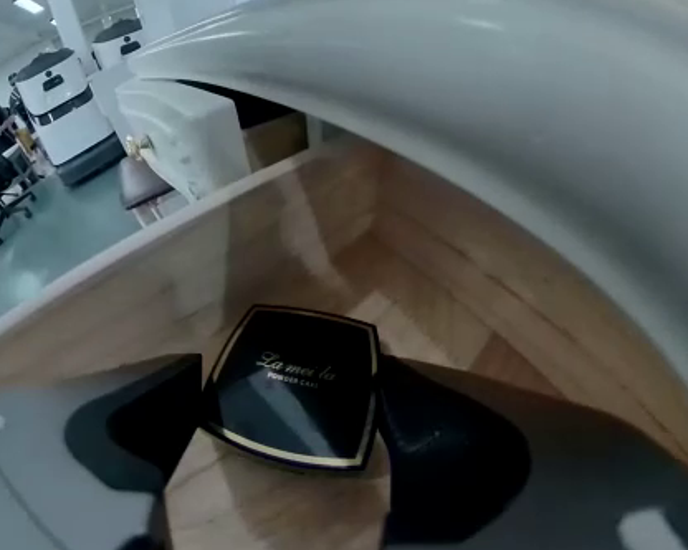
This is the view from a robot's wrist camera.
**Question:** For this image, determine the depth of the black square compact at 295,384. I need it in mm.
**Answer:** Approximately 96 mm

**Question:** From where the camera sits, does the spot at 214,27 lie nearer than the spot at 379,329? Return a boolean.
**Answer:** True

**Question:** Q: distance between the black square compact at 295,384 and the spot at 214,27? I need it in mm.
**Answer:** Approximately 148 mm

